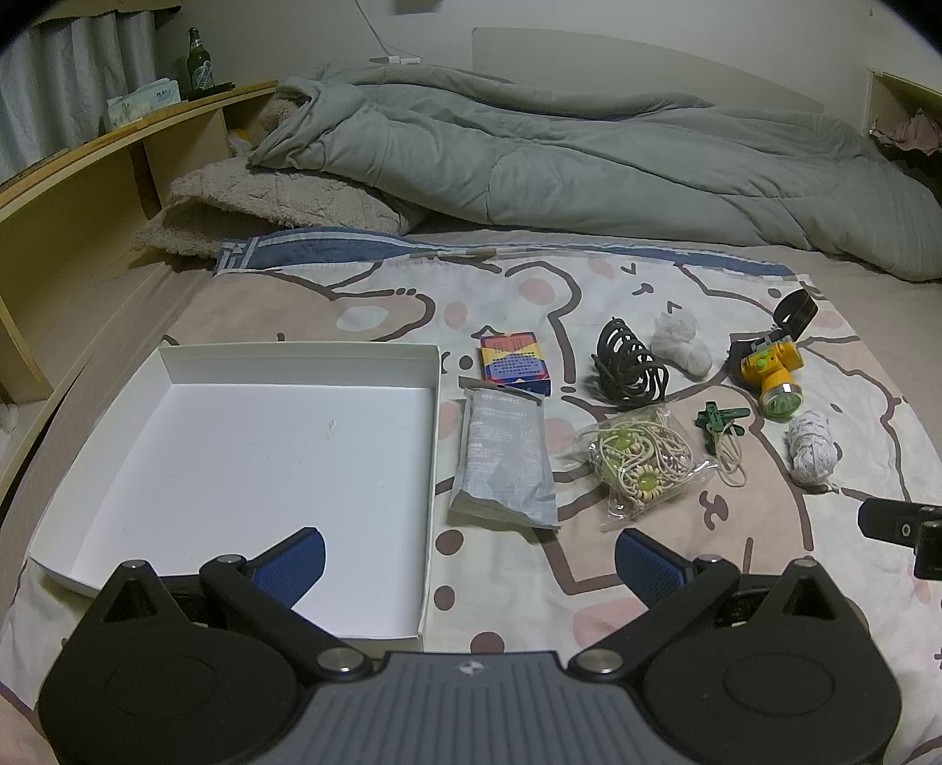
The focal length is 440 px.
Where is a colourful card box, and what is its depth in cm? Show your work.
Location: (514, 362)
Edges: (483, 369), (544, 363)
Size in the image = √((544 − 483)² + (369 − 363)²) = 61 px
Real size ≈ 6.1 cm
Depth = focal length × real size / size in the image = 440 × 6.1 / 61 = 44.0 cm
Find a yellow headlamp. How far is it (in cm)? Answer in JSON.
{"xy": [772, 368], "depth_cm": 37.6}
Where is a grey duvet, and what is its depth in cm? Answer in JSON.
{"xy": [560, 153], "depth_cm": 68.4}
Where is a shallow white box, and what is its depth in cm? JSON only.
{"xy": [177, 365], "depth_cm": 39.9}
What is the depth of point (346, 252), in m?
0.592
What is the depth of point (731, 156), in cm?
65.8
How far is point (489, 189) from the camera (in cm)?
66.4
